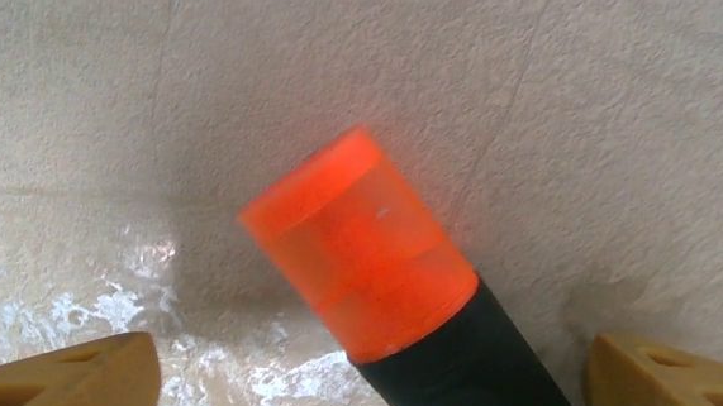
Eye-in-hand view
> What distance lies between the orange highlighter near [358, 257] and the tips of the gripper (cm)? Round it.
3 centimetres
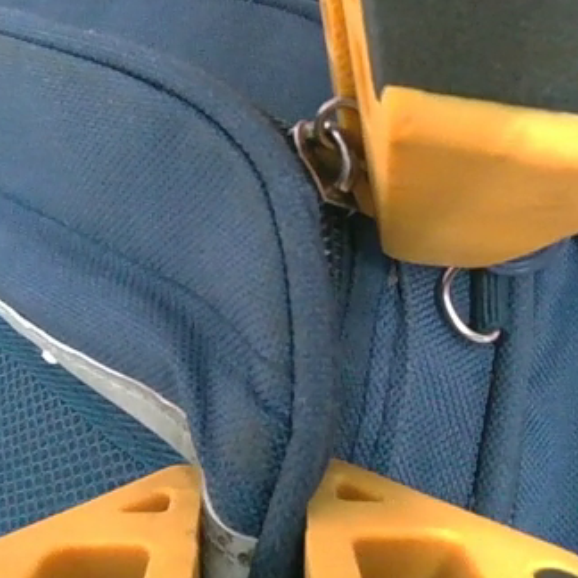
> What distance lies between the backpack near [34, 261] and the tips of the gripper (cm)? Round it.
6 centimetres
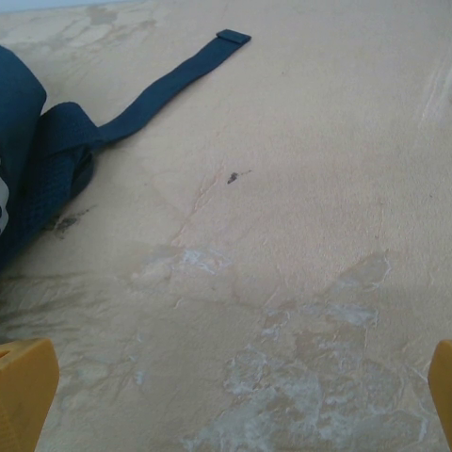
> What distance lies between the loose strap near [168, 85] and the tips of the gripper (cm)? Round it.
23 centimetres
